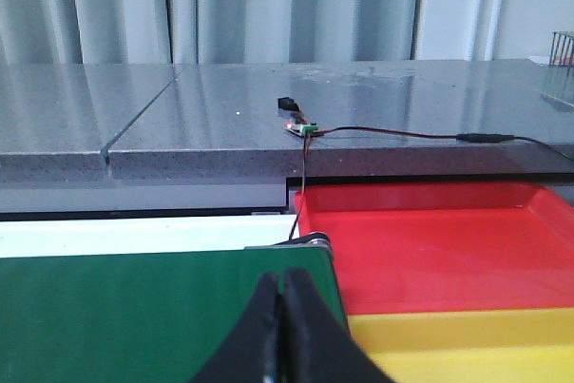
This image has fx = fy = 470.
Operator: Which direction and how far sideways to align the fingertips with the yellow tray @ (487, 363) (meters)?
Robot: It comes to 0.164m to the right.
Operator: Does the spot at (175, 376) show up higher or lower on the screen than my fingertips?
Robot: The spot at (175, 376) is lower in the picture.
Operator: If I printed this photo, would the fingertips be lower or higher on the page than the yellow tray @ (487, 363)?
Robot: The fingertips are higher in the photo.
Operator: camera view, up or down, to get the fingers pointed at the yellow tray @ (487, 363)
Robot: Looks like down.
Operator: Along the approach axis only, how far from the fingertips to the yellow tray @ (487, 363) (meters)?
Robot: Roughly 0.208m.
